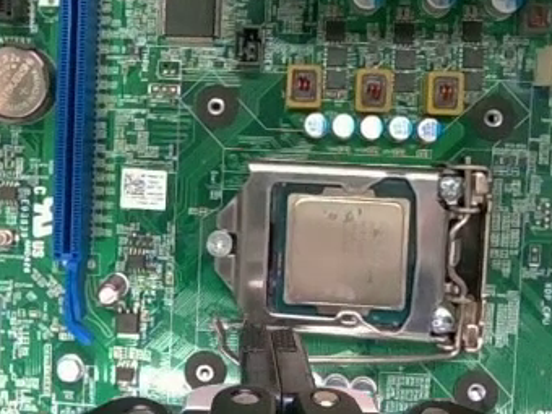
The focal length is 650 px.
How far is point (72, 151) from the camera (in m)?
0.177
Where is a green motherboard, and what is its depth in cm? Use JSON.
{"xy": [213, 96], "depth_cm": 18.1}
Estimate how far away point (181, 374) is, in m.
0.184
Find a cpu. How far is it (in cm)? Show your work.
Position in the image: (349, 250)
Edge pixels: (284, 247), (406, 255)
Span in pixels = sqrt((406 - 284)^2 + (255 - 247)^2) = 122 px
Real span ≈ 3.3 cm
Distance from the camera = focal length * real span / span in pixels = 650 * 3.3 / 122 = 17.6 cm
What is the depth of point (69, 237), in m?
0.178
